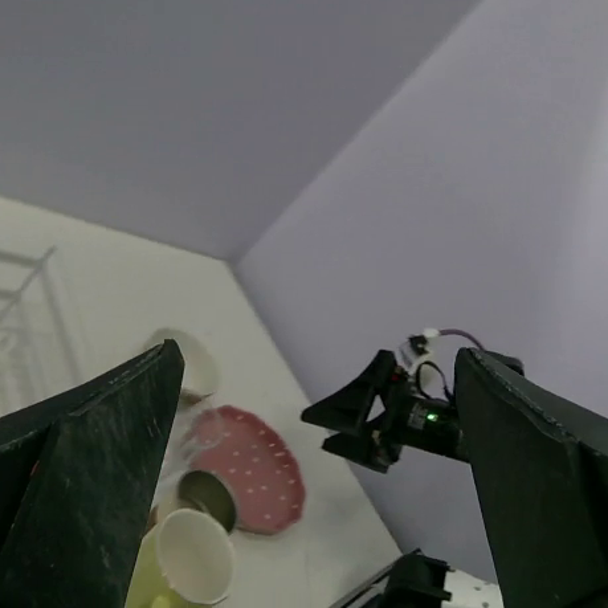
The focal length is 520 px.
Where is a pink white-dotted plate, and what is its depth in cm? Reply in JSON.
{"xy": [252, 458], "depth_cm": 74.7}
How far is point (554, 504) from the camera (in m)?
0.081
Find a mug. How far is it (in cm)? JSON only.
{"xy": [184, 567], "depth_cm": 46.7}
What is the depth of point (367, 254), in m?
1.047
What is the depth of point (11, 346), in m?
0.589
